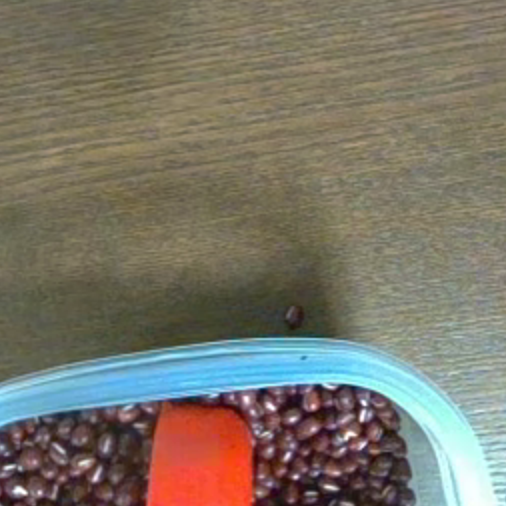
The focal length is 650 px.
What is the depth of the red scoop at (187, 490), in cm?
18.8
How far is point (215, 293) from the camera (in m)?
0.247
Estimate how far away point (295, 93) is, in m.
0.247
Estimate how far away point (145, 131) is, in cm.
25.2
